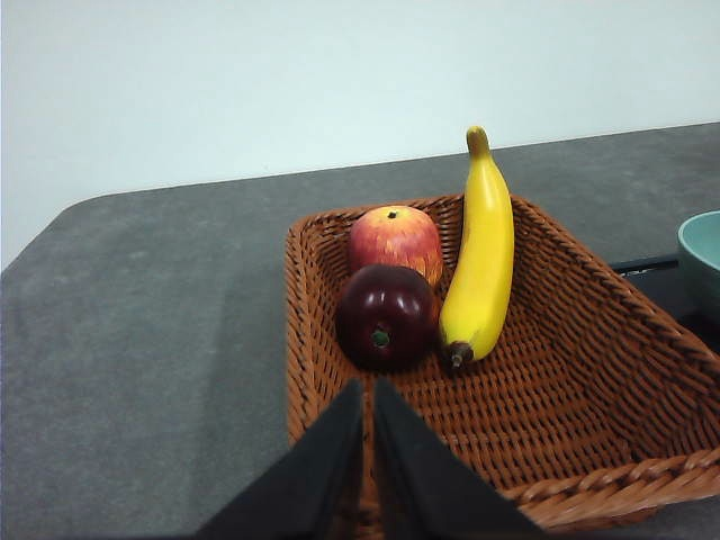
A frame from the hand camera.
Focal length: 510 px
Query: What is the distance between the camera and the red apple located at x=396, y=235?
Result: 35.0 cm
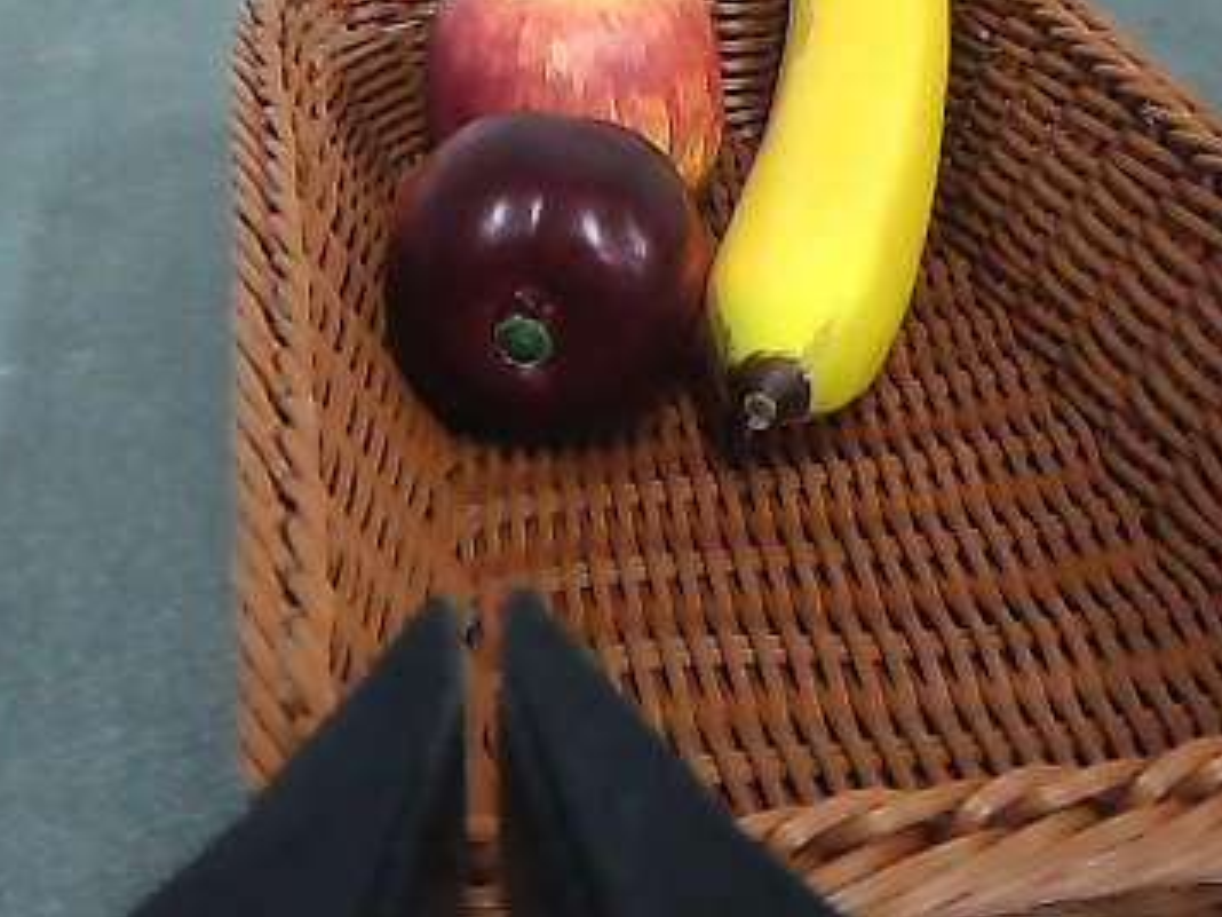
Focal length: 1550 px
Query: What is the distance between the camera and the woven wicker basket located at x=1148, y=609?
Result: 27.1 cm
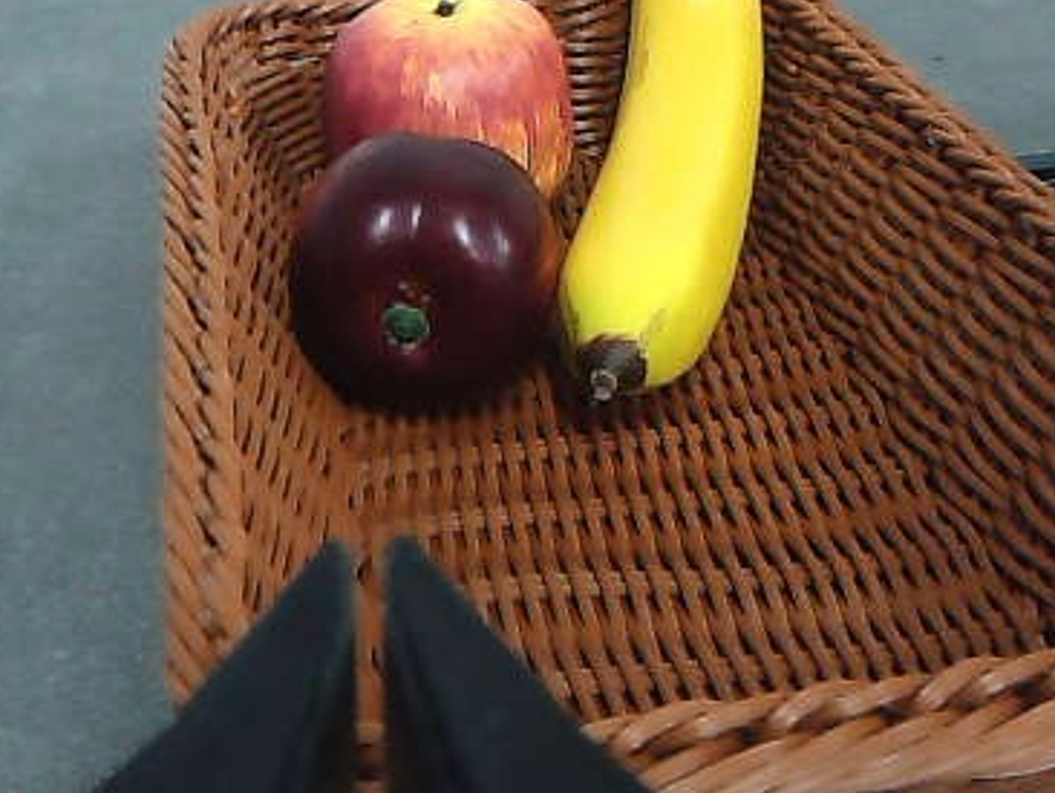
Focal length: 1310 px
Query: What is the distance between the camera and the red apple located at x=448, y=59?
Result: 34.1 cm
